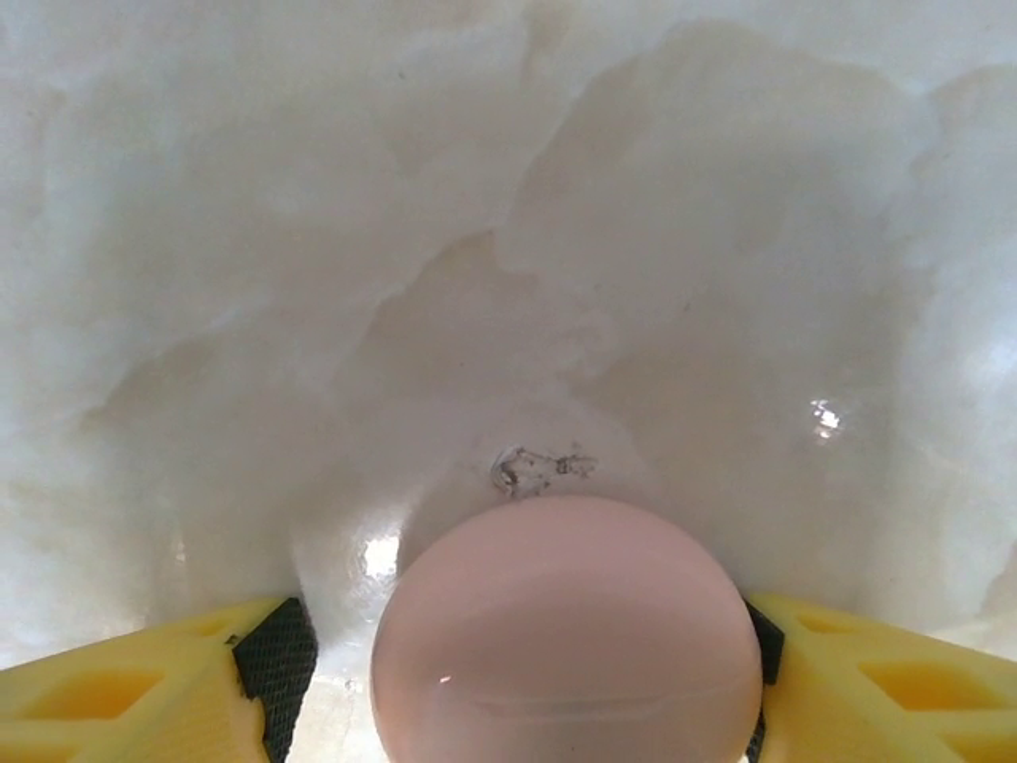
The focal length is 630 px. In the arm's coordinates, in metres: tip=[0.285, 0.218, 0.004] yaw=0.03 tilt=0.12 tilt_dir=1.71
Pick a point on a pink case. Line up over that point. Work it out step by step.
Pink case: pixel (564, 638)
Where the gripper would land: (513, 624)
Error right in the image ≈ 0.005 m
Error up in the image ≈ 0.013 m (measured in the arm's xy plane; from this camera angle, the point appears below the landing spot)
Image right, in the arm's axes = (cos(yaw), sin(yaw)) = (cos(0.03), sin(0.03)) = (1.000, 0.030)
Image up, in the arm's axes = (-sin(yaw), cos(yaw)) = (-0.030, 1.000)
Move = error right × image right + error up × image up = 0.005 × (1.000, 0.030) + 0.013 × (-0.030, 1.000) = (0.005, 0.013) m
Goal = tip + move = (0.285, 0.218) + (0.005, 0.013) = (0.290, 0.231) m
Distance to move = √(0.005² + 0.013²) = 0.014 m
Lined up before the move (within 0.02 m)? 0.014 < 0.02, so yes
